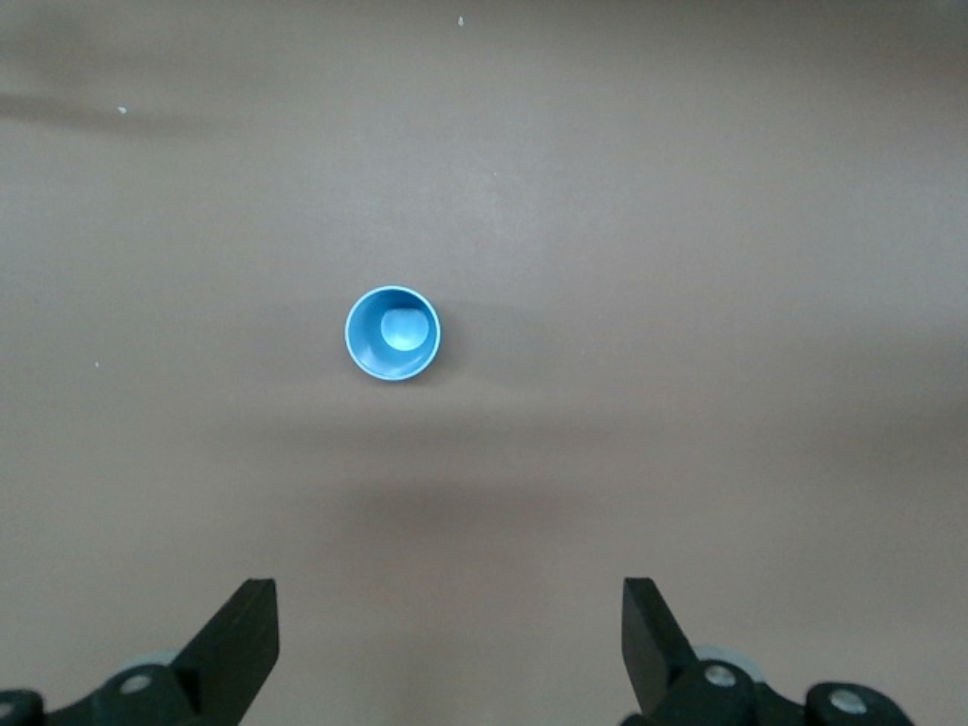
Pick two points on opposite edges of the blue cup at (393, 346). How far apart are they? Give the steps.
Physical size: about 9.0 cm
Edge pixels: (393, 286), (393, 380)
Size in the image = 380 - 286 = 94 px
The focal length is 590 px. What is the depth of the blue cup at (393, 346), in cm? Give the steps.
Depth = focal length * physical size / size in the image = 590 * 9.0 / 94 = 56.5 cm
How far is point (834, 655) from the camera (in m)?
0.681
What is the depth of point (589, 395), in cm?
61.6
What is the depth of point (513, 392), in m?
0.613
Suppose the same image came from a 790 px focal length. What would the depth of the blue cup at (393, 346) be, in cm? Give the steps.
Depth = focal length * physical size / size in the image = 790 * 9.0 / 94 = 75.6 cm
